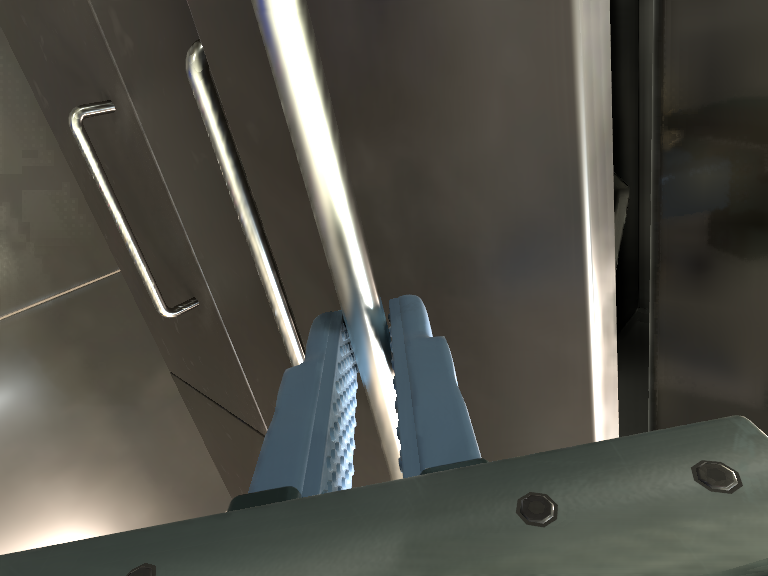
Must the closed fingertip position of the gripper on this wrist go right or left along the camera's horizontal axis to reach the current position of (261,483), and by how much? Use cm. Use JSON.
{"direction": "left", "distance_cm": 1.9}

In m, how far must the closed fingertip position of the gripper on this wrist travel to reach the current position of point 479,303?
0.037

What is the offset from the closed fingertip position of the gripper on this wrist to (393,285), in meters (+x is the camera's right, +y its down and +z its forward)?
(0.007, -0.015, 0.029)

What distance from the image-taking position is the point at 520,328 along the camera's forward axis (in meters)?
0.147

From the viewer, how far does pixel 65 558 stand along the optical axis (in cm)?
6.4

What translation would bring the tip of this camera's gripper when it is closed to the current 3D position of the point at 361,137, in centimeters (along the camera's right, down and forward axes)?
(-0.4, -6.5, 0.6)

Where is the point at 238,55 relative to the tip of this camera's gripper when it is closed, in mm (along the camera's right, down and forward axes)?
(-54, -106, 32)

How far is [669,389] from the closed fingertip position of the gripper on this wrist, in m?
0.102

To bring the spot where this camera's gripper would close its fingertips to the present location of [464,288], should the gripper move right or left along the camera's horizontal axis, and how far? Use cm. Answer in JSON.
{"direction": "right", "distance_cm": 3.1}

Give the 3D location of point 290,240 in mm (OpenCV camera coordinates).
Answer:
(-44, -23, 220)

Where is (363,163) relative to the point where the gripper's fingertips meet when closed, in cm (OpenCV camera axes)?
(-0.4, -5.8, 1.1)

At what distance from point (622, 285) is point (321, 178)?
0.535 m

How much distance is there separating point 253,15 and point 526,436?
0.182m

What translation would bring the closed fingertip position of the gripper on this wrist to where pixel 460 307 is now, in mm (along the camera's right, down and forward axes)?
(30, -7, 9)

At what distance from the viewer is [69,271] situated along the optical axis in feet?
2.568

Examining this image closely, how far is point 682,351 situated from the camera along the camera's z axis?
14.7cm

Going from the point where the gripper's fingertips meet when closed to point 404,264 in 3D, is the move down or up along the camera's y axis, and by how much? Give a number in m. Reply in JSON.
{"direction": "up", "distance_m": 0.022}

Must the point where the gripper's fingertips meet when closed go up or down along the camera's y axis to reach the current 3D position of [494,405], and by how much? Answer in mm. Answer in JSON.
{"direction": "down", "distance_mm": 30}

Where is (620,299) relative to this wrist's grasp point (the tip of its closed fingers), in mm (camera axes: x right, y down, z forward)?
(288, 0, 404)

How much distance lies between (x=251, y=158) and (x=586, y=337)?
0.160 meters
